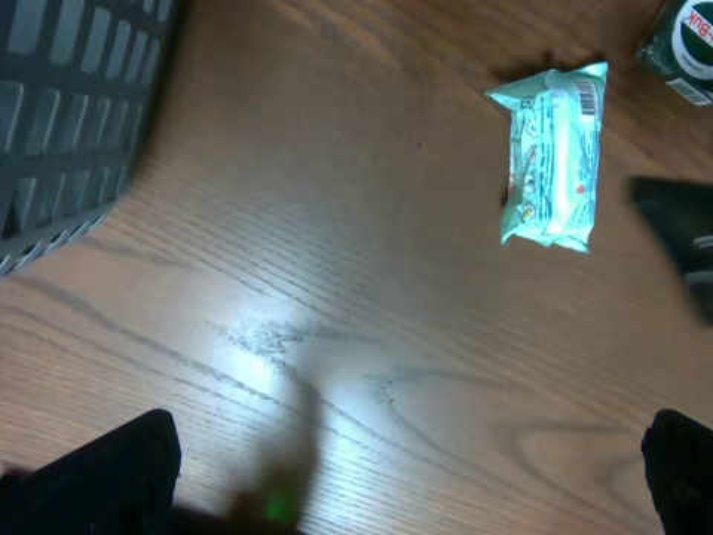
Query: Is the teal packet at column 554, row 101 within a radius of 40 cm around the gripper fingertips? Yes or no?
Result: yes
